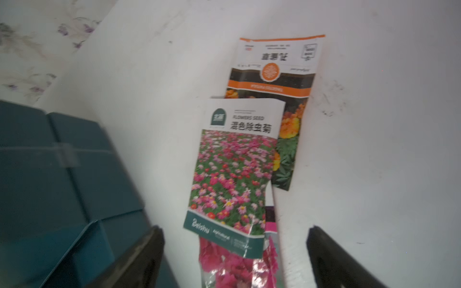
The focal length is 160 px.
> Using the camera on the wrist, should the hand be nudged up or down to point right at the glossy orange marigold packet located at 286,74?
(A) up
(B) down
A
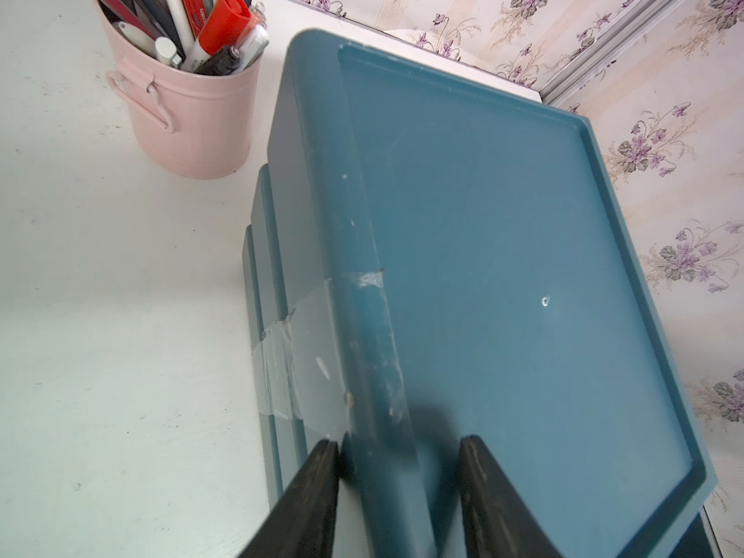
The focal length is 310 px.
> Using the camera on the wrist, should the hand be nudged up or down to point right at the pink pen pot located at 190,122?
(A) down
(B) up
B
